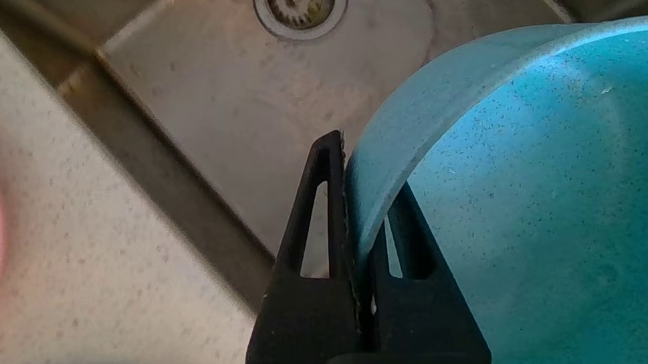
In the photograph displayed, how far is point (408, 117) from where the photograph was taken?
98 millimetres

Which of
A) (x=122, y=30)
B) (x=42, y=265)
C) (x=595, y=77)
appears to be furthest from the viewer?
(x=122, y=30)

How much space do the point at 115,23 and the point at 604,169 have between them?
1.611ft

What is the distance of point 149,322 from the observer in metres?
0.272

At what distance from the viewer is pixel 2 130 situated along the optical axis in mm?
271

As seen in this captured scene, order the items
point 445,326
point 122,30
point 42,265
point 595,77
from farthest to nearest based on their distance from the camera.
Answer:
point 122,30, point 42,265, point 595,77, point 445,326

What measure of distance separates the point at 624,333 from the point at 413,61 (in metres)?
0.450

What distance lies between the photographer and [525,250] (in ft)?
0.516

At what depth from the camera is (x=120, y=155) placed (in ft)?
0.983

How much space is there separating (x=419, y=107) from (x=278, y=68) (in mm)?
449

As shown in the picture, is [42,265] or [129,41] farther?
[129,41]

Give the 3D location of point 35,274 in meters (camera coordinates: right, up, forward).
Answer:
(-0.184, -0.059, 0.263)

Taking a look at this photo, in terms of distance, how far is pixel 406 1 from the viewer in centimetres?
54.7

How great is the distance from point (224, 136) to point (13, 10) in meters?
0.239

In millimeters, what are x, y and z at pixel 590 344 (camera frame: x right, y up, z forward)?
(84, -52, 141)

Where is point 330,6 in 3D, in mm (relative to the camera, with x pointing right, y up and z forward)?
(7, 221, 536)

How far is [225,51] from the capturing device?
1.688ft

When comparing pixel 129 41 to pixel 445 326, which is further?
pixel 129 41

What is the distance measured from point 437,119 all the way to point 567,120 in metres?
0.081

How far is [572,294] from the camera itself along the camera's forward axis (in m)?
0.151

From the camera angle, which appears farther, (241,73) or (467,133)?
(241,73)

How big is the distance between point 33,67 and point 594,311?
344 millimetres

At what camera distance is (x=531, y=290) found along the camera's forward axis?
15.5 cm
